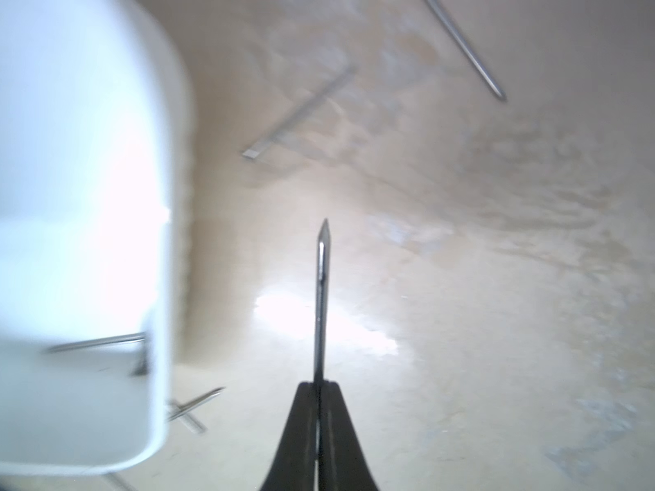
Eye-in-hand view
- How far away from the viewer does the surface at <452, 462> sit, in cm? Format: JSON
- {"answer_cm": 19.1}
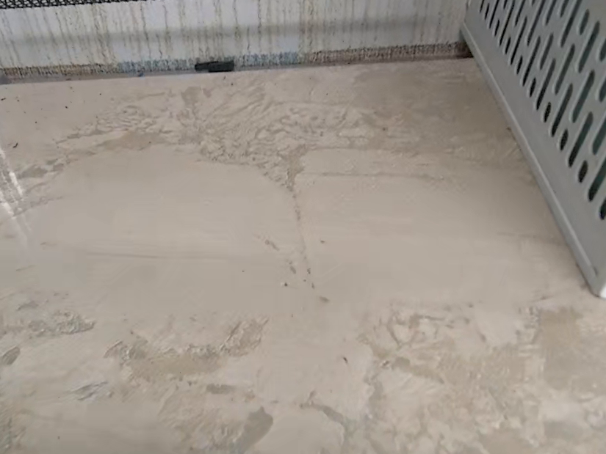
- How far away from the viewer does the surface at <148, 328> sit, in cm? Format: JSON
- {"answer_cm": 22.6}
